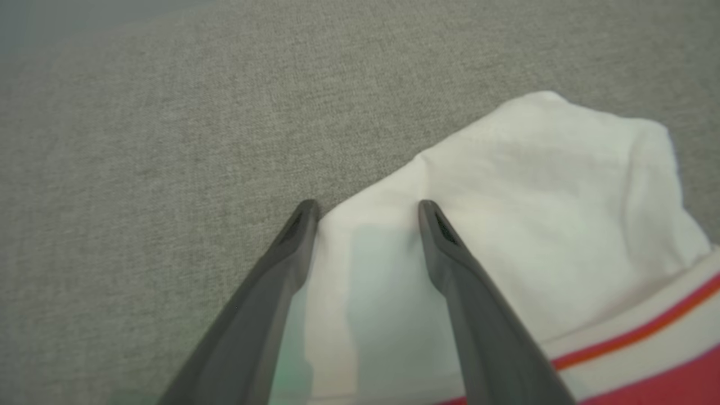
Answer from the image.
how much further is the spot at pixel column 341, row 25 than the spot at pixel column 376, row 201 from the cam
Use inches. Write numbers in words.

One inch

Depth reading at the spot at pixel column 590, row 305, in inches? Write numbers in words.

Three inches

Tell me how far into the scene the spot at pixel column 368, row 209 sits, measured from the camera. Use inches. Write numbers in words.

Four inches

Please compute the straight-line distance between the spot at pixel column 399, row 315 and the spot at pixel column 590, row 305. Use inches. Write numbers in words.

Two inches

i need the depth for the spot at pixel column 399, row 315
Use inches. Write numbers in words.

Three inches

Along the viewing direction, how far away is the spot at pixel column 94, row 347, in inches? Write numbers in words.

Three inches

